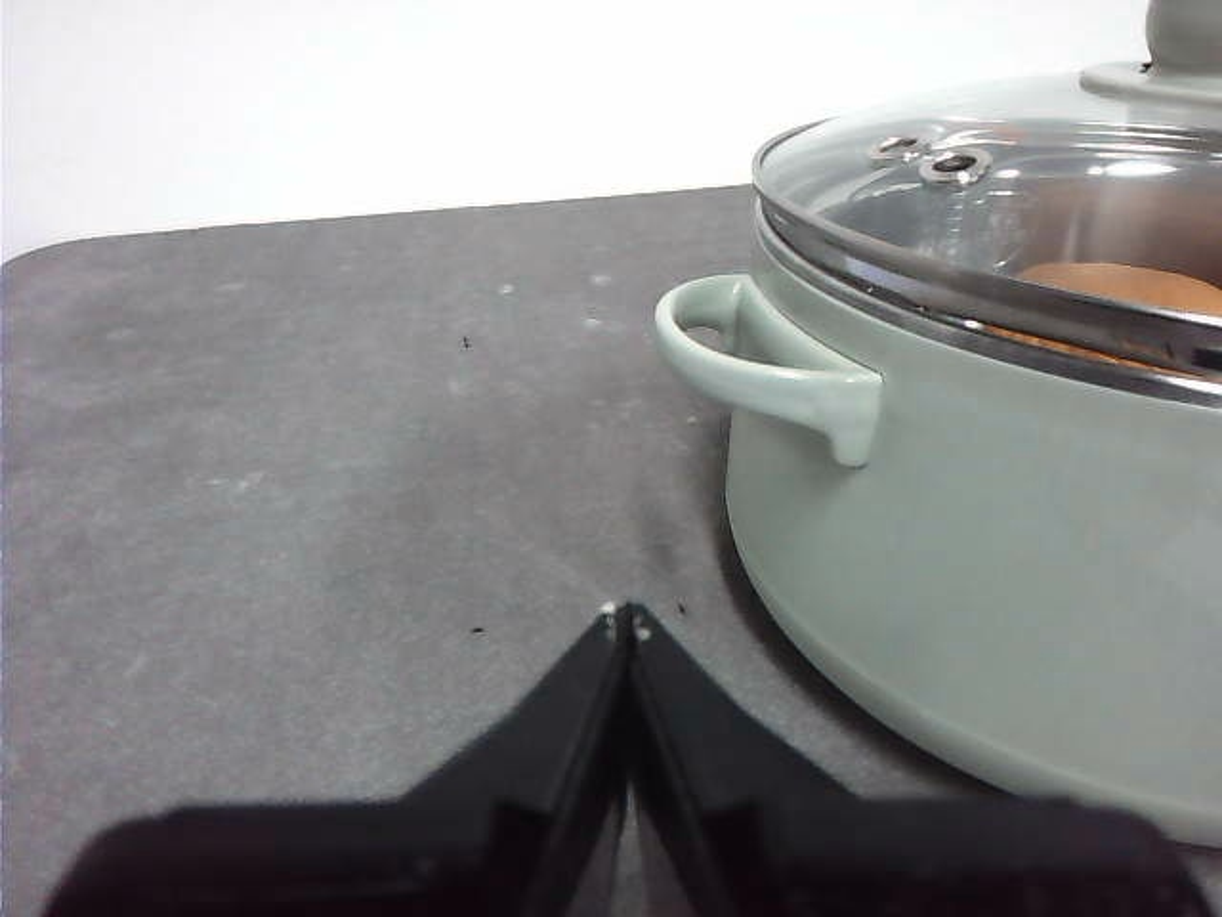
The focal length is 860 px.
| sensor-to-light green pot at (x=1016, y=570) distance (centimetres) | 19.1 |
